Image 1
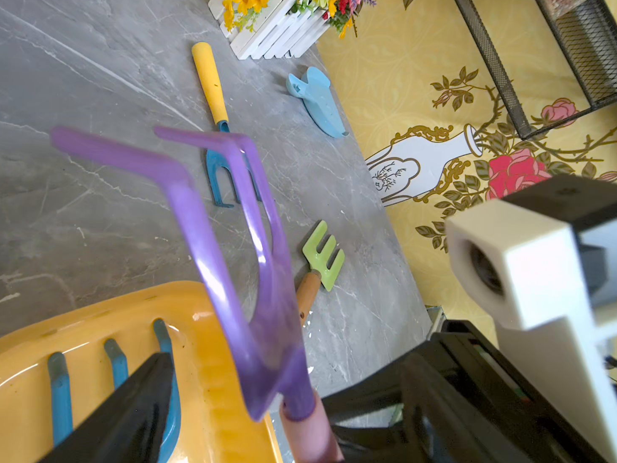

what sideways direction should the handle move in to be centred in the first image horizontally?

right

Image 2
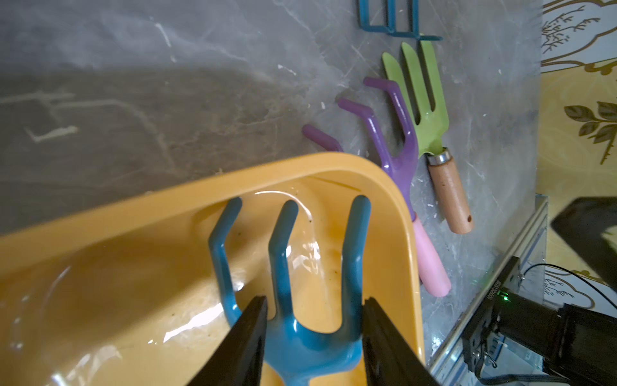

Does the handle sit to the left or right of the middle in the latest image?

right

